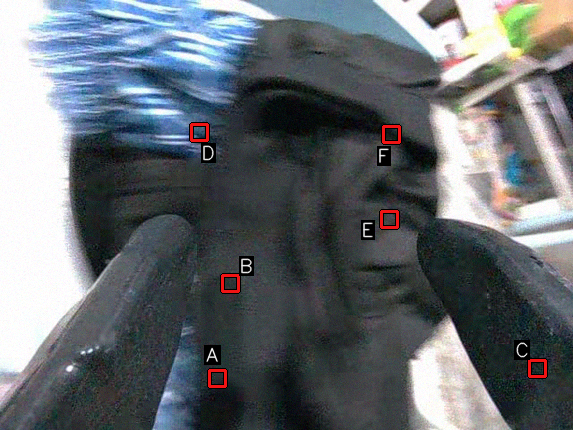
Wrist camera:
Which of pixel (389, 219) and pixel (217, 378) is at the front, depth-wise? Pixel (217, 378).
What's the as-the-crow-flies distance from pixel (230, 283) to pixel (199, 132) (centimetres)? 8.2 centimetres.
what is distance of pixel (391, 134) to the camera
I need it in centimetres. 20.0 centimetres.
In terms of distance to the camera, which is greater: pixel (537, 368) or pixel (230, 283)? Pixel (230, 283).
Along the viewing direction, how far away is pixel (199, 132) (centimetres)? 19.5 centimetres.
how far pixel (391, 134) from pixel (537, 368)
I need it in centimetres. 15.5 centimetres.
